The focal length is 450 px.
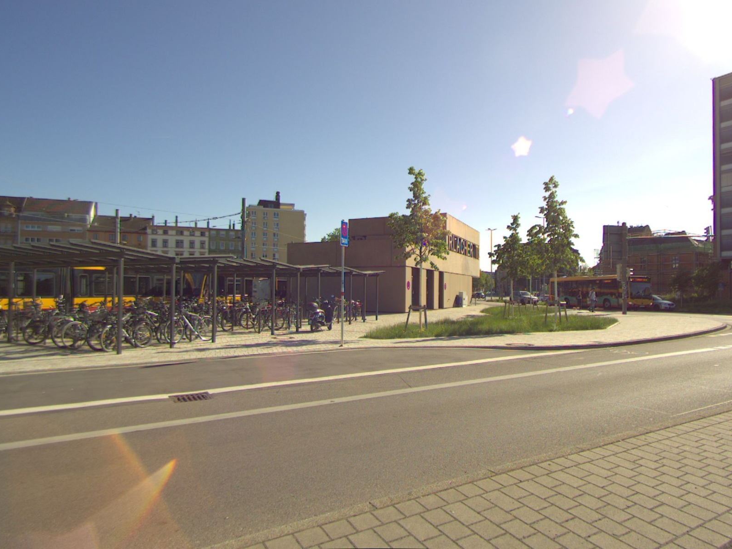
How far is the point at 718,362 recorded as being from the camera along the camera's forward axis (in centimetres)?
846

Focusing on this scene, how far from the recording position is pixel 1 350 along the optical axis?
10945 mm

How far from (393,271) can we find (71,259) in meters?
18.2

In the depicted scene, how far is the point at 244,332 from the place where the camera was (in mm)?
15547

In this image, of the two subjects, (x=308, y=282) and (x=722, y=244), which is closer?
(x=308, y=282)

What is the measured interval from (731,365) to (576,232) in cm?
1114

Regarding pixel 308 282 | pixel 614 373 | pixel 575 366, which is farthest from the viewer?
pixel 308 282

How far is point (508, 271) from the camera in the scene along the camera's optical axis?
81.1ft

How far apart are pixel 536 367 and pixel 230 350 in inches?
262

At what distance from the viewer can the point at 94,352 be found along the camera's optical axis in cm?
1044

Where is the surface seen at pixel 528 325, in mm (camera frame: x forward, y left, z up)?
(16872, -6168, -1858)

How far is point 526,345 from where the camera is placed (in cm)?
1131

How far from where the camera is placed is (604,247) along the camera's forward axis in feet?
102

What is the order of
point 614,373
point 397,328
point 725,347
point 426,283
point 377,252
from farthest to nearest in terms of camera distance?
point 426,283 → point 377,252 → point 397,328 → point 725,347 → point 614,373

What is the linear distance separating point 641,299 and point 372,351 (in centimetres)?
3667

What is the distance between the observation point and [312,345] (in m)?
11.4

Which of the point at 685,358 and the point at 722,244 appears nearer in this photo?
the point at 685,358

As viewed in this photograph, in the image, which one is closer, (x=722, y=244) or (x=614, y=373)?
(x=614, y=373)

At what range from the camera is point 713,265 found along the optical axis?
206 feet

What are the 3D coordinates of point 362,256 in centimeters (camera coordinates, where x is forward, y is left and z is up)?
(2966, 20, 113)

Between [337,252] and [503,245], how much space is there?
11190mm

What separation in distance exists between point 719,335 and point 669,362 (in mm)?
7076

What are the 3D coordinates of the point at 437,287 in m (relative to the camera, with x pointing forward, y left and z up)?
(36.04, -5.79, -1.00)
